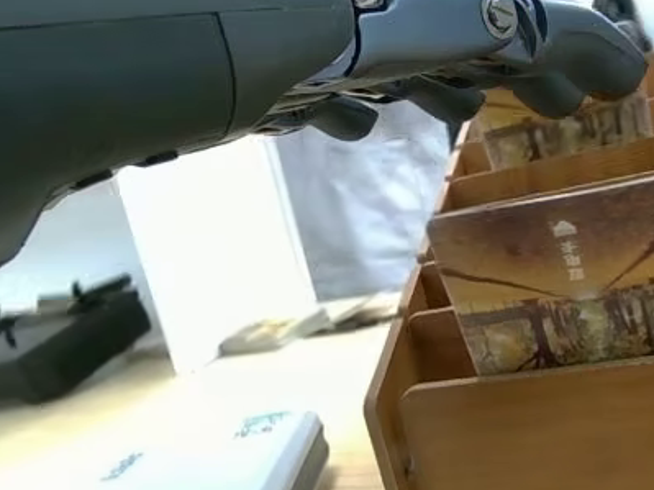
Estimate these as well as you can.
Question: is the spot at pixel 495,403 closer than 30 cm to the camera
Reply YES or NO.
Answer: YES

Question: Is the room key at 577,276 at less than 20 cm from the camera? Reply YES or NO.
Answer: YES

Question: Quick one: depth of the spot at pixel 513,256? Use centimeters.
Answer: 13.2

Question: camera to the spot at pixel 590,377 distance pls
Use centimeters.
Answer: 13.3

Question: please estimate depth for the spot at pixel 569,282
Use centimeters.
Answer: 13.1

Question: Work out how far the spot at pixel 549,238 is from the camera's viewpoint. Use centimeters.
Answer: 12.8

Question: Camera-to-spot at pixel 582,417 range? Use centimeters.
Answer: 13.5

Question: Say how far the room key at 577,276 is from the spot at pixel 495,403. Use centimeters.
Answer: 3.3

